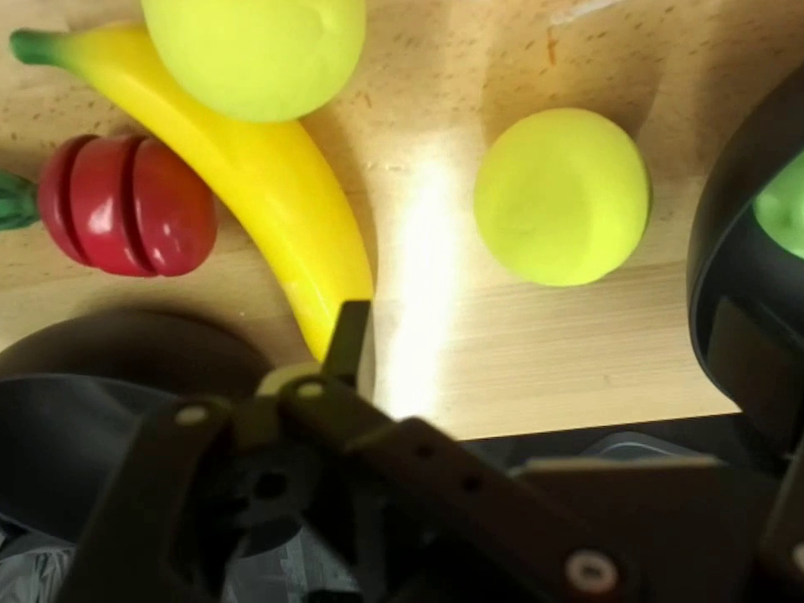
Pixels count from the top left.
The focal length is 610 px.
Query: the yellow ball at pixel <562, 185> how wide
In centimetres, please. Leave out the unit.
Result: 5.4
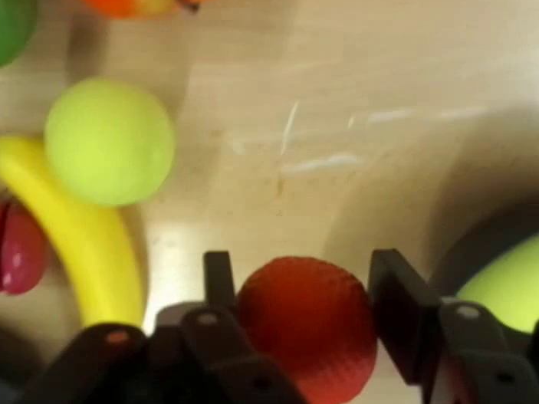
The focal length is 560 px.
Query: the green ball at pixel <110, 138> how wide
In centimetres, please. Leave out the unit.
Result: 5.9
